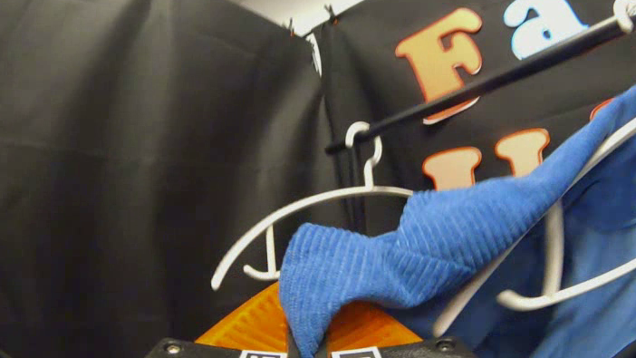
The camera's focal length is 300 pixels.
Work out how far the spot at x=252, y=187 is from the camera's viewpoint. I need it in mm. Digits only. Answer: 688
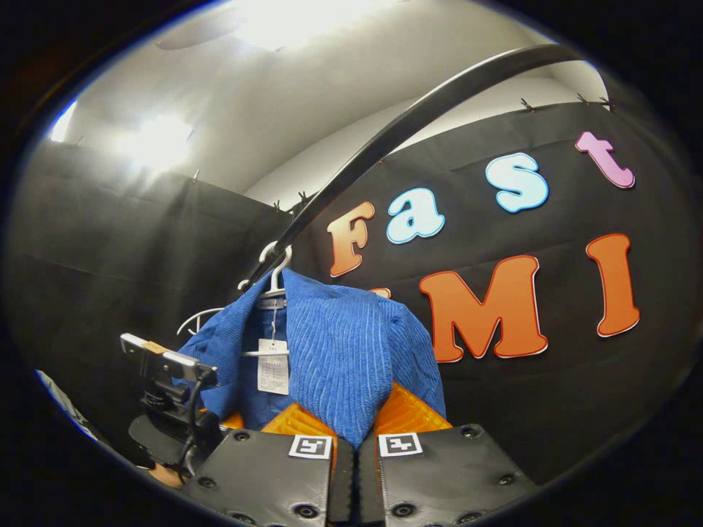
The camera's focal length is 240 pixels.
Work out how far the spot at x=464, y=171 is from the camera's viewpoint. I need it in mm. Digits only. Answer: 760
